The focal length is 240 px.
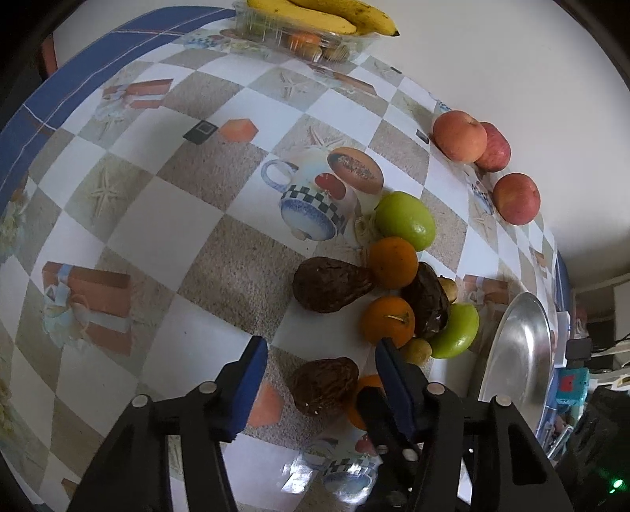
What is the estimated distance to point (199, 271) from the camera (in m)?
0.132

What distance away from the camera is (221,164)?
5.87 inches

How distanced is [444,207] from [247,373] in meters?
0.222

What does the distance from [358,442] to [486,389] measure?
162 millimetres

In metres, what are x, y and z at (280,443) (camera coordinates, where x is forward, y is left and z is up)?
(0.125, 0.024, -0.104)

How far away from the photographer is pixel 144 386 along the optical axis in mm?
105

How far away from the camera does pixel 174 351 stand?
11.8 cm

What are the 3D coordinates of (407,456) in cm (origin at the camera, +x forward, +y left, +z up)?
(7.3, -3.6, -7.2)

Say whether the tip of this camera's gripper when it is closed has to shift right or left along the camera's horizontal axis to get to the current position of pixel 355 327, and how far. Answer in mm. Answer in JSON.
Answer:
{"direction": "right", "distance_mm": 25}

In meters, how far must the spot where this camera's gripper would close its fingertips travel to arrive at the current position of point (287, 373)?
0.031

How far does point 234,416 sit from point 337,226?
0.139 meters

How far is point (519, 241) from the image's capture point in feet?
0.891

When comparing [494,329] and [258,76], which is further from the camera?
[494,329]

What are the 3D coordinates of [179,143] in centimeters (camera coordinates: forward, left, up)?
(14.0, 10.5, 10.1)

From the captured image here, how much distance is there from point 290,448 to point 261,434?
22mm

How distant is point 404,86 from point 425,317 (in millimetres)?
333

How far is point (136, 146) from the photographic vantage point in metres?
0.128

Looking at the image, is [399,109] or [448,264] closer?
[448,264]

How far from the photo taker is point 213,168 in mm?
147

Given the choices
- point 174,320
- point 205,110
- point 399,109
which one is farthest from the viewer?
point 399,109

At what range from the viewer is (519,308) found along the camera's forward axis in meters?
0.212

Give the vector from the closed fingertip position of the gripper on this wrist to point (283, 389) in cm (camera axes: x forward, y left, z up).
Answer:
(0.4, 2.1, -3.3)

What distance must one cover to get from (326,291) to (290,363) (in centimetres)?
5.0

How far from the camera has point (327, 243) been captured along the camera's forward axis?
16.5 centimetres

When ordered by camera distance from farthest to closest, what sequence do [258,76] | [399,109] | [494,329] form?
[399,109], [494,329], [258,76]

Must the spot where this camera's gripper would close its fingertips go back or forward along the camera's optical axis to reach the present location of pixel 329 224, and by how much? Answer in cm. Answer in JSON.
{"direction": "forward", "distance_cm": 3.8}

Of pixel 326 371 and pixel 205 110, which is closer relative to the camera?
pixel 326 371
